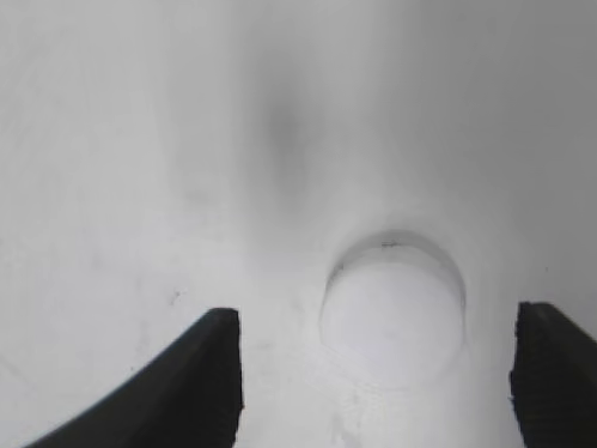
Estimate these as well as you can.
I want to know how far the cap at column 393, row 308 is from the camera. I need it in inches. Roughly 6.2 in from the viewpoint.
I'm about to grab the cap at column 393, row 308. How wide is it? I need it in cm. My estimate is 3.8 cm.
